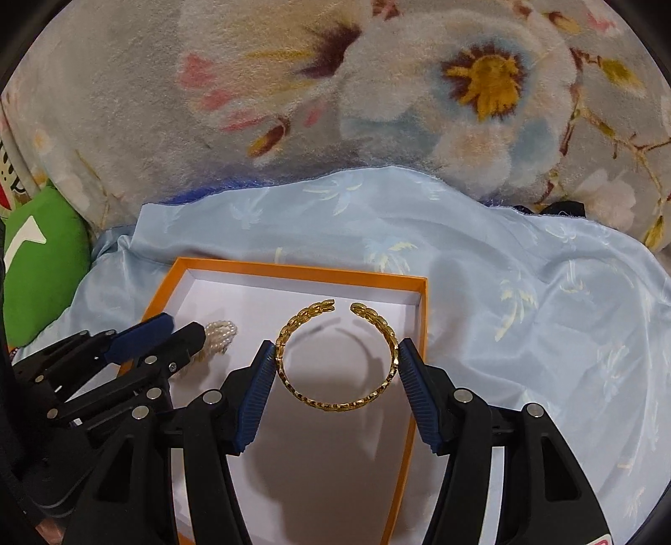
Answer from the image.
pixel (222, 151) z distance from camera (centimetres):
22.2
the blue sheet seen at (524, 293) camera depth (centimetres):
14.7
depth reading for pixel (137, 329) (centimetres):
12.3
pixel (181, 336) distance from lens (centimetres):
12.6
